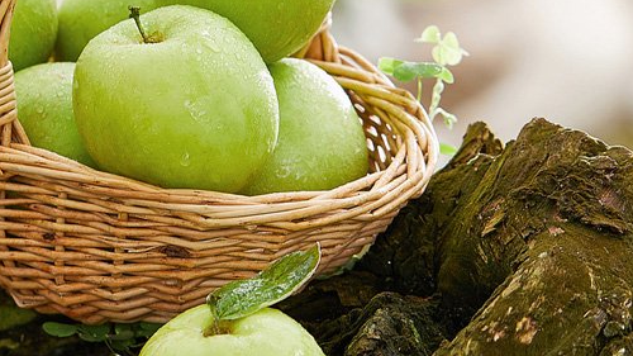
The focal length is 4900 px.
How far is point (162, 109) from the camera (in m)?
1.794
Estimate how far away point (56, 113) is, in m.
1.852
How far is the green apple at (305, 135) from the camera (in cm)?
184.8
